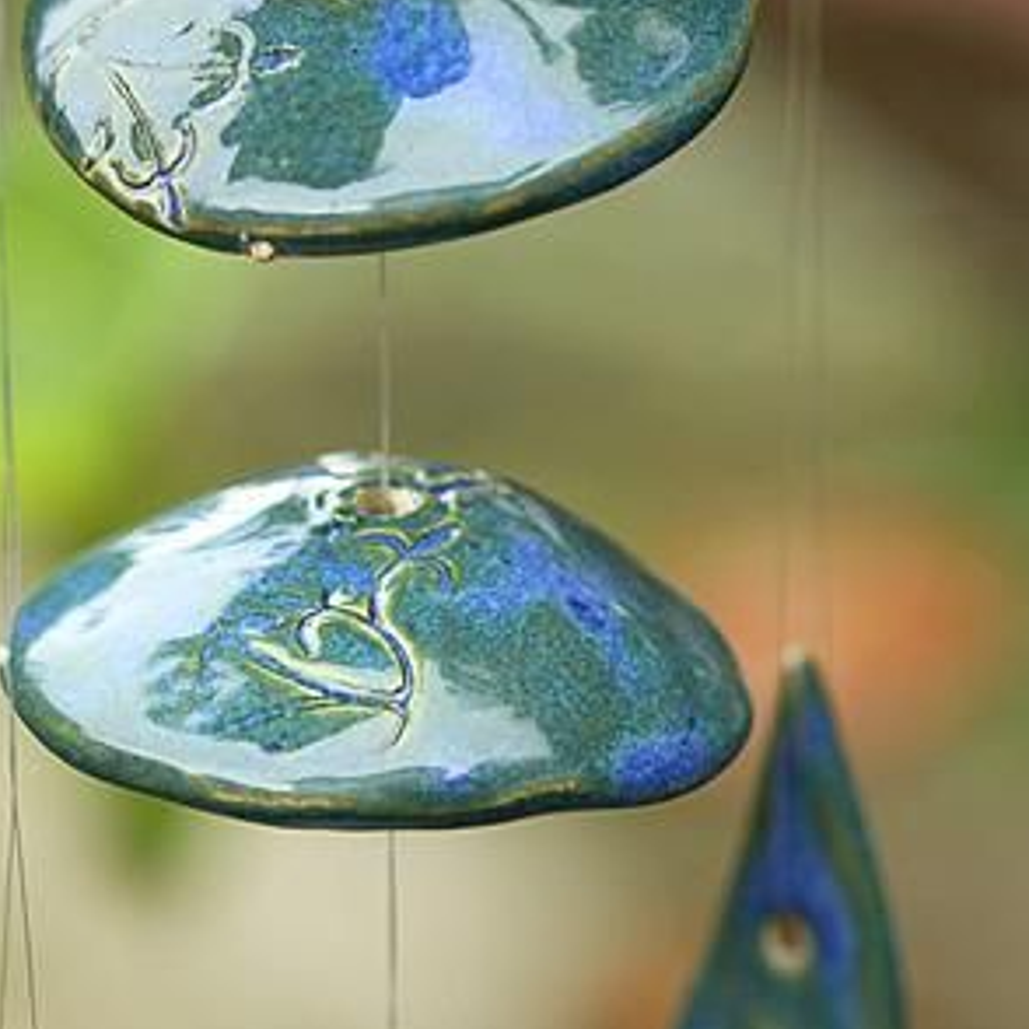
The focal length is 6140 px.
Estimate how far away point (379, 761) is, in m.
0.608
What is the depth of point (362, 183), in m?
0.598
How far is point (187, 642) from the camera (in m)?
0.623
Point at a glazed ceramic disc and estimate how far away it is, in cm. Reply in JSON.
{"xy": [372, 659], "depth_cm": 61.9}
